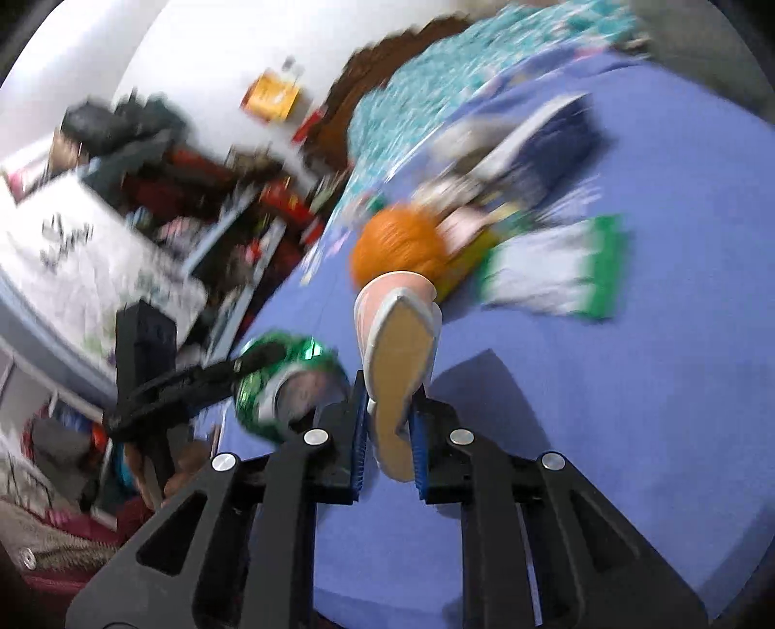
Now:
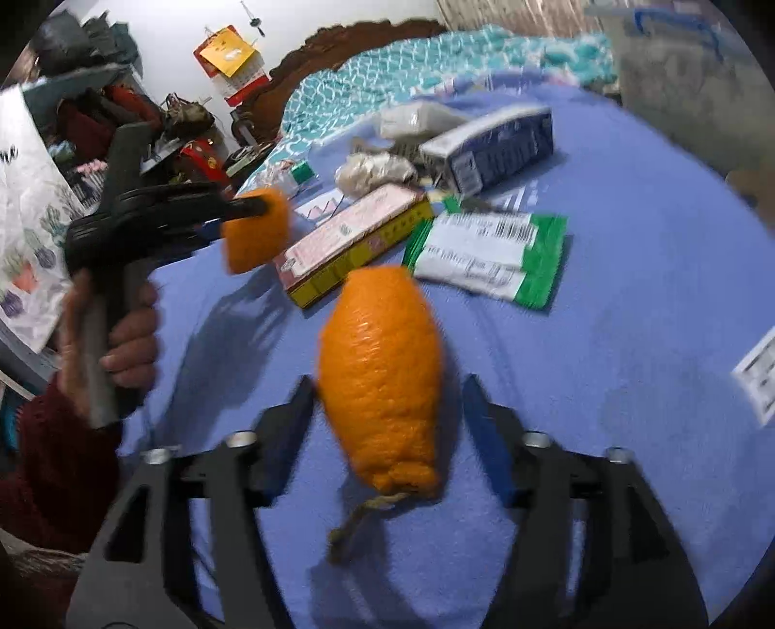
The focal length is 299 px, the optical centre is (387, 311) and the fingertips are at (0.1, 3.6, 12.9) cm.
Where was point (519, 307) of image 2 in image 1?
[585, 320]
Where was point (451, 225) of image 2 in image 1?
[520, 246]
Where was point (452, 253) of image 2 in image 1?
[525, 274]
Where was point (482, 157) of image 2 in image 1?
[538, 161]
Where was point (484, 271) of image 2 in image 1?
[553, 290]
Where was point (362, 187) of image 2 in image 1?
[436, 214]
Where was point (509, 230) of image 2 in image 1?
[572, 241]
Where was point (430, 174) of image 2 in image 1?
[496, 188]
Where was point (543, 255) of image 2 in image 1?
[605, 261]
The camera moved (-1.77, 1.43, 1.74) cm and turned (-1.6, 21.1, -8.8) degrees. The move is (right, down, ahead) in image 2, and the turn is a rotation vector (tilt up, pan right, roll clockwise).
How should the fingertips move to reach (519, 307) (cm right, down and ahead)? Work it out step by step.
Match in image 1: (585, 320)
Lens distortion: too large to triangulate
Depth ≈ 14.3 cm
Right of the camera ≈ 6.7 cm
Down from the camera ≈ -0.2 cm
Offset = (right, down, depth) - fingertips = (6.7, -0.2, 14.3) - (0.1, 3.6, 12.9) = (6.6, -3.8, 1.4) cm
Between the fingers? no
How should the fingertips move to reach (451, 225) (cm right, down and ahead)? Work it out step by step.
Match in image 1: (520, 246)
Lens distortion: too large to triangulate
Depth ≈ 18.0 cm
Right of the camera ≈ 4.0 cm
Down from the camera ≈ -5.4 cm
Offset = (right, down, depth) - fingertips = (4.0, -5.4, 18.0) - (0.1, 3.6, 12.9) = (3.9, -9.0, 5.1) cm
Between the fingers? no
